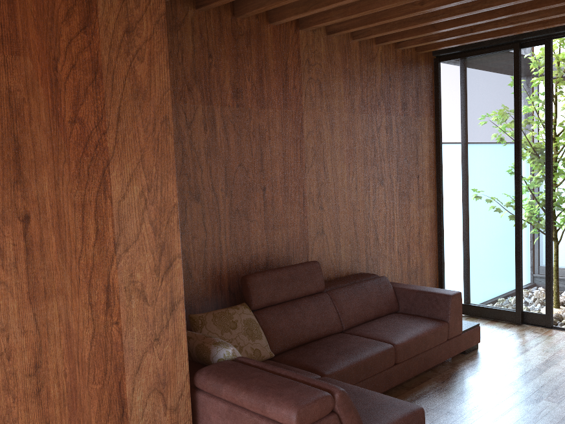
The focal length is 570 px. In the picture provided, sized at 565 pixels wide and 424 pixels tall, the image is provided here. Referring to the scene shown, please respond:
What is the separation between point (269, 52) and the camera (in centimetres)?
370

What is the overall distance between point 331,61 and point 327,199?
990 millimetres

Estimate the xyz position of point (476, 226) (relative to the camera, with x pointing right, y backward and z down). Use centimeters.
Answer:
(166, -487, 12)

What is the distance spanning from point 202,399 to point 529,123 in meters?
3.48

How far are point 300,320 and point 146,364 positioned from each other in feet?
4.67

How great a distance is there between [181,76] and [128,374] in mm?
1761

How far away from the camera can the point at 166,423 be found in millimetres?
2254

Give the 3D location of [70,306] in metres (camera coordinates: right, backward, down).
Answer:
(-0.72, -1.99, 0.32)

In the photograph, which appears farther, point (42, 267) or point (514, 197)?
point (514, 197)

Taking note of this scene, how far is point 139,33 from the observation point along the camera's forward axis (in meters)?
2.14

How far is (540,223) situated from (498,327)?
2.99 ft

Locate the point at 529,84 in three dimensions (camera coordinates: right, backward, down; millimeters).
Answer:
(1957, -4489, -1009)

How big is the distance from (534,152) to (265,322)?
266cm

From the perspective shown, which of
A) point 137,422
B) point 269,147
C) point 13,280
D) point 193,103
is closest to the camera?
point 13,280

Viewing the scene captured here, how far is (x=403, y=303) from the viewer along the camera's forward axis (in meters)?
4.09

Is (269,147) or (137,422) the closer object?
(137,422)

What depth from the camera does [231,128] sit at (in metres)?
3.50

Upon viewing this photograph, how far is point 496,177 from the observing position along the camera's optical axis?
15.4ft

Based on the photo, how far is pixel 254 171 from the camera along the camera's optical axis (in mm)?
3639

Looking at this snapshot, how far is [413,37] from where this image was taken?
4.23 m

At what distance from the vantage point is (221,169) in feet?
11.3

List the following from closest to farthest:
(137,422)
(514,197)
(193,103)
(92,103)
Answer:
(92,103)
(137,422)
(193,103)
(514,197)

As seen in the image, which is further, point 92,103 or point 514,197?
point 514,197
